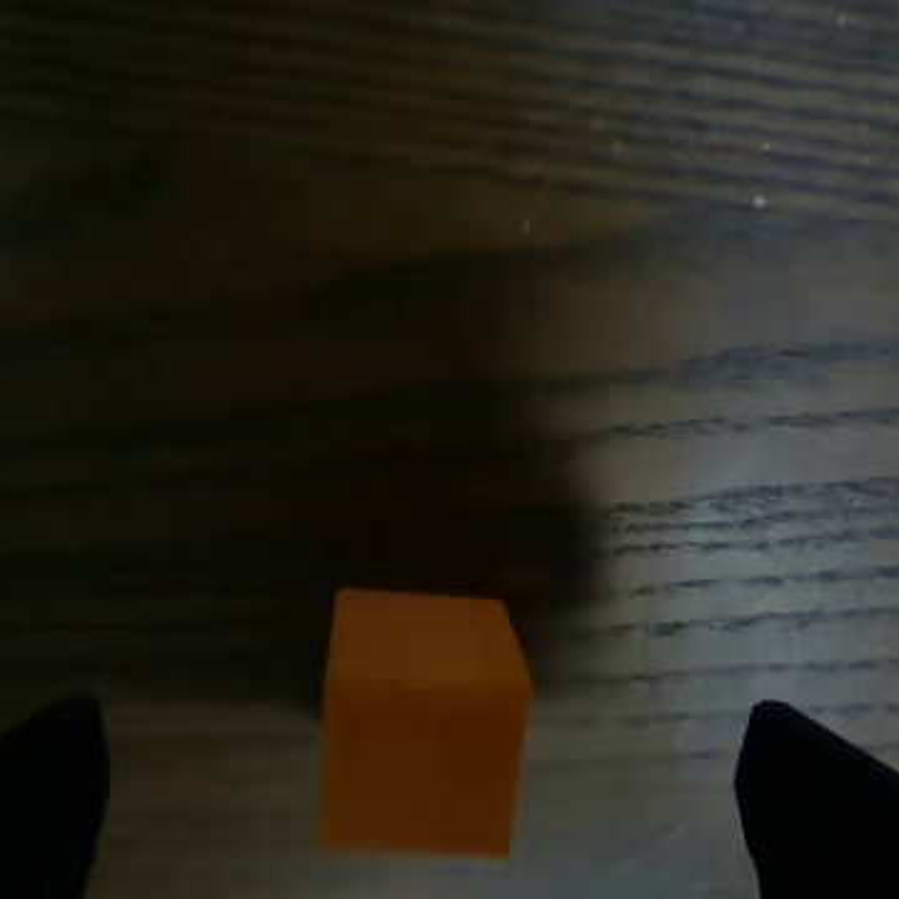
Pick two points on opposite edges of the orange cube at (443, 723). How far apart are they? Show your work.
Physical span: about 2.4 cm
Edge pixels: (326, 718), (523, 728)
Span in pixels = sqrt((523 - 326)^2 + (728 - 718)^2) = 197 px
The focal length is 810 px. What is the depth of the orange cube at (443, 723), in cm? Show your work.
Distance = focal length * physical span / span in pixels = 810 * 2.4 / 197 = 9.9 cm
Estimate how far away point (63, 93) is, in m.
0.11
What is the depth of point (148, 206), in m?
0.11
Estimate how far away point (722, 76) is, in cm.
11.0
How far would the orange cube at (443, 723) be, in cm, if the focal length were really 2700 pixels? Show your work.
Distance = focal length * physical span / span in pixels = 2700 * 2.4 / 197 = 32.9 cm
